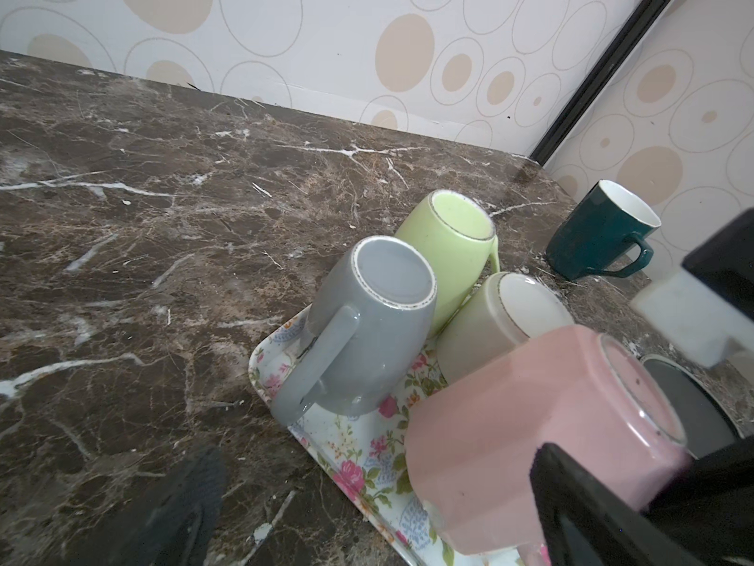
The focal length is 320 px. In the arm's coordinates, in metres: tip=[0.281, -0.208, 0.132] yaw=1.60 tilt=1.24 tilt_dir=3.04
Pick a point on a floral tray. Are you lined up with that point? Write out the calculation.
Floral tray: at (357, 455)
Where the gripper would land if lowered straight down: (294, 531)
Gap right in the image ~ 0.034 m
Gap up in the image ~ 0.040 m
Image right, in the arm's axes = (cos(yaw), sin(yaw)) = (cos(1.60), sin(1.60)) = (-0.029, 1.000)
Image up, in the arm's axes = (-sin(yaw), cos(yaw)) = (-1.000, -0.029)
Move = gap right * image right + gap up * image up = 0.034 * (-0.029, 1.000) + 0.040 * (-1.000, -0.029) = (-0.041, 0.033) m
Target = tip + move = (0.281, -0.208) + (-0.041, 0.033) = (0.240, -0.175) m
Length of the move = sqrt((-0.041)**2 + 0.033**2) = 0.053 m
Lined up (within 0.02 m)? 0.053 >= 0.02, so no
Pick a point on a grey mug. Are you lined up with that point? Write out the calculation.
Grey mug: at (368, 333)
Where the gripper would land if lowered straight down: (294, 531)
Gap right in the image ~ 0.010 m
Gap up in the image ~ 0.070 m
Image right, in the arm's axes = (cos(yaw), sin(yaw)) = (cos(1.60), sin(1.60)) = (-0.029, 1.000)
Image up, in the arm's axes = (-sin(yaw), cos(yaw)) = (-1.000, -0.029)
Move = gap right * image right + gap up * image up = 0.010 * (-0.029, 1.000) + 0.070 * (-1.000, -0.029) = (-0.070, 0.008) m
Target = tip + move = (0.281, -0.208) + (-0.070, 0.008) = (0.211, -0.200) m
Length of the move = sqrt((-0.070)**2 + 0.008**2) = 0.070 m
Lined up (within 0.02 m)? 0.070 >= 0.02, so no
